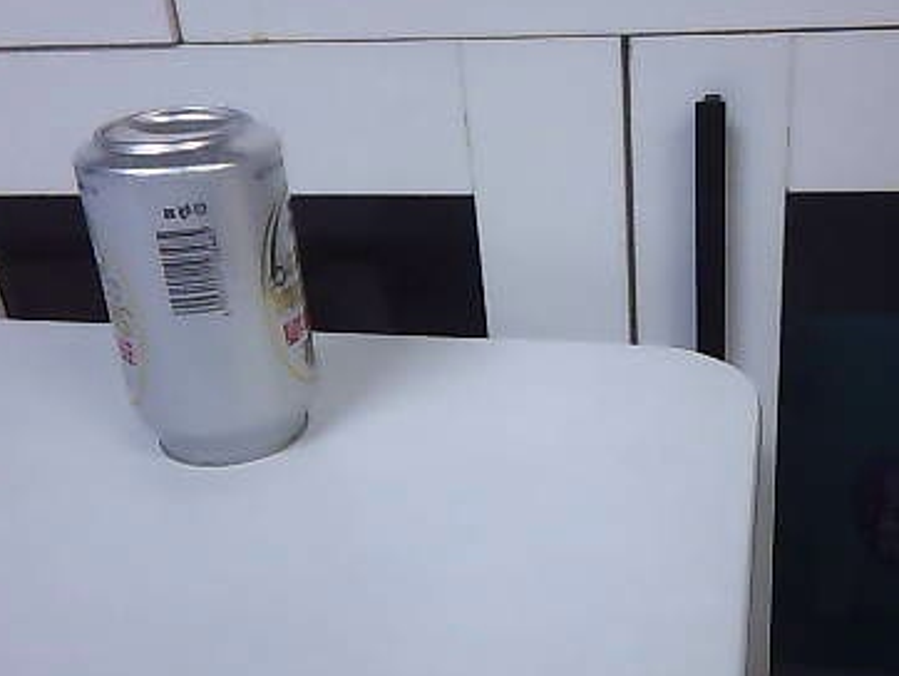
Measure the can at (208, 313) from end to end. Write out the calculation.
True size ~ 12.3 cm
Edges: (167, 107), (238, 460)
Size in pixels = sqrt((238 - 167)**2 + (460 - 107)**2) = 360 px
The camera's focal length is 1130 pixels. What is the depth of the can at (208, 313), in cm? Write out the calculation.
Distance from the camera = focal length * true size / size in pixels = 1130 * 12.3 / 360 = 38.6 cm
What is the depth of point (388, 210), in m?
0.533
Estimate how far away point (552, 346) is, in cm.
48.5
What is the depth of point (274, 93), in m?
0.513
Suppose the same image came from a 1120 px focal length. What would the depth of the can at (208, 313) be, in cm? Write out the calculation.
Distance from the camera = focal length * true size / size in pixels = 1120 * 12.3 / 360 = 38.3 cm
